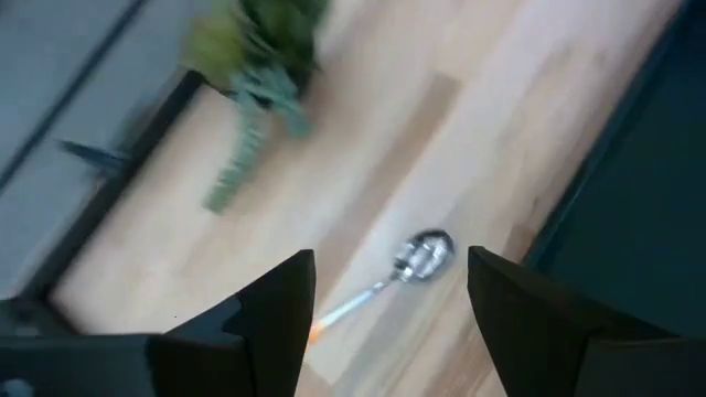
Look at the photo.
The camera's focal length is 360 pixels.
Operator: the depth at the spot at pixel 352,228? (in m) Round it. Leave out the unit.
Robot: 0.30
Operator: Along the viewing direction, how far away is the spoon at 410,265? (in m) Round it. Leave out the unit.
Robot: 0.29
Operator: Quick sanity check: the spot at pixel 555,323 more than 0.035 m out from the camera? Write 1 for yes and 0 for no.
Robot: 1
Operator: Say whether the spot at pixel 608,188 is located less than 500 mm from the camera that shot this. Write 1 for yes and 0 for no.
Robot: 1
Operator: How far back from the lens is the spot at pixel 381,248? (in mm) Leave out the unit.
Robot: 294
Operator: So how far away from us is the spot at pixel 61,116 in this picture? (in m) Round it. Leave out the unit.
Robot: 1.53
